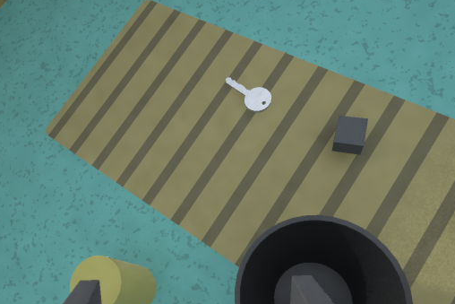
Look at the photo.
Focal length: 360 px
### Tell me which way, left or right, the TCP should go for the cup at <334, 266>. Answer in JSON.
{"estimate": "right"}

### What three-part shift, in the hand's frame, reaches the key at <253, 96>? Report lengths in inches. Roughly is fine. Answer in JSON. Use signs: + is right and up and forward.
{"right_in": 2, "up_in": 3, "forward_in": 9}

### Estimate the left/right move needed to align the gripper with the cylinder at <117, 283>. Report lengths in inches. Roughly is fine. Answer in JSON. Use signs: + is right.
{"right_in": -2}

